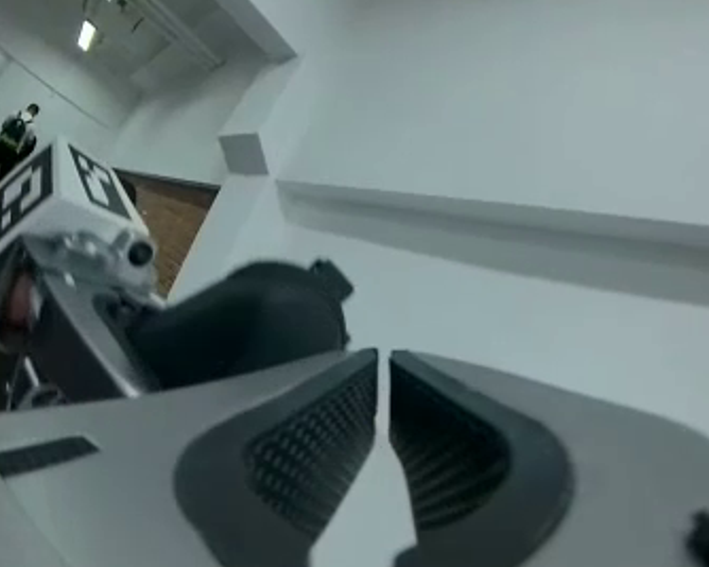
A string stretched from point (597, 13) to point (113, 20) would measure 5.1 m.
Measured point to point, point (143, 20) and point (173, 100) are 1.1 m apart.
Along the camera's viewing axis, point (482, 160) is 0.9 m out.
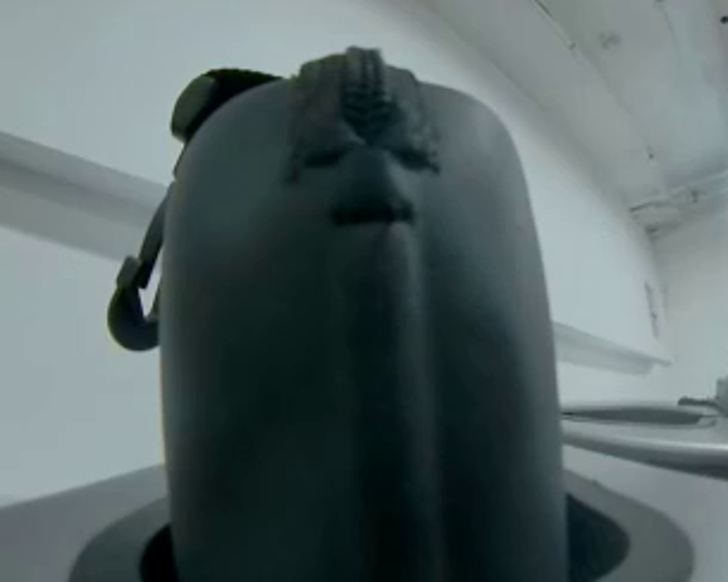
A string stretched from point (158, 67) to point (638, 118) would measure 3.1 m.
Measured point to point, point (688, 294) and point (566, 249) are 2.6 m apart.
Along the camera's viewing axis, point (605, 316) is 2.1 m out.
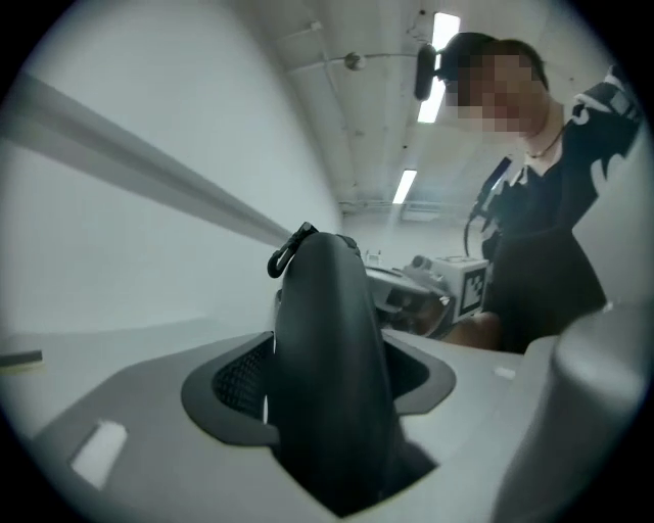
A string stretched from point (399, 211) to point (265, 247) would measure 3.9 m.
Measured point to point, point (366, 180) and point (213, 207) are 3.0 m apart.
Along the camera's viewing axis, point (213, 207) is 0.8 m out.
